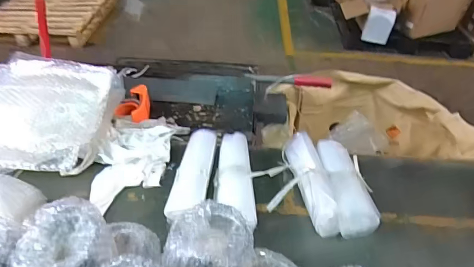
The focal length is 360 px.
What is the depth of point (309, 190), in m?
0.736
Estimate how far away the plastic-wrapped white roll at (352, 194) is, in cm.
78.0
